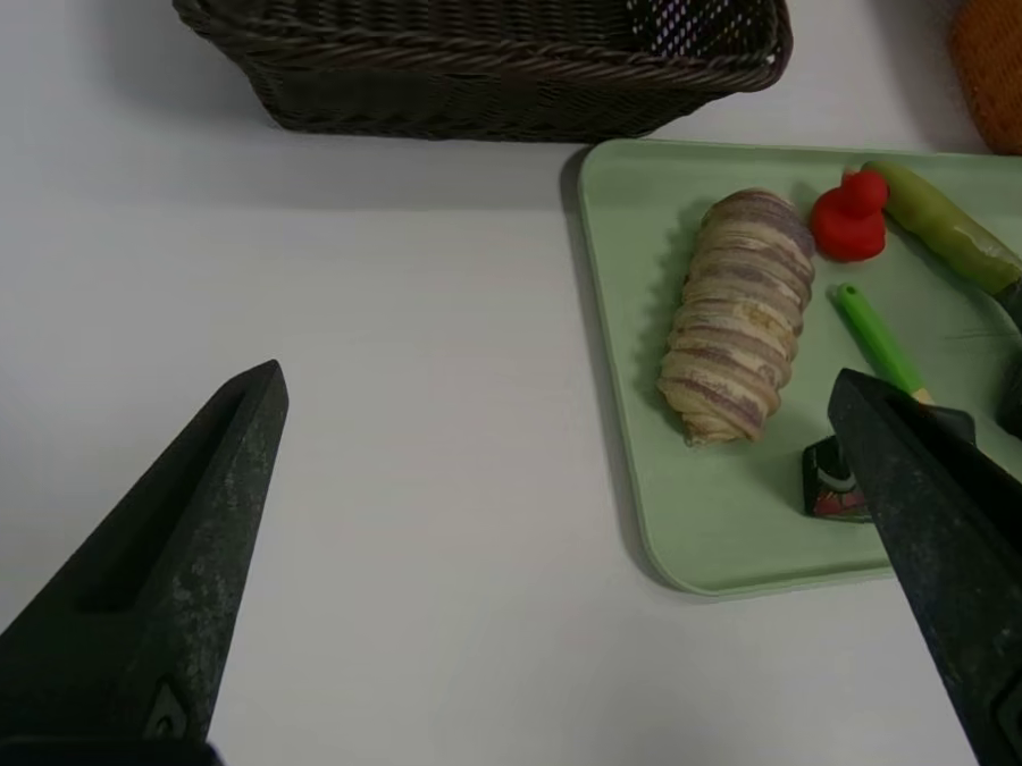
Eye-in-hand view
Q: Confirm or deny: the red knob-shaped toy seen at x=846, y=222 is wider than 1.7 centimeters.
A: Yes.
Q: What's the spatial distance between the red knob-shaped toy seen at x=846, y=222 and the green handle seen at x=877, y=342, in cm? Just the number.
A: 7.5
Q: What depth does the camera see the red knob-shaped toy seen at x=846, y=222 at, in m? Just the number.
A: 0.439
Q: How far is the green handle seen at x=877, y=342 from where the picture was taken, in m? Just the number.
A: 0.430
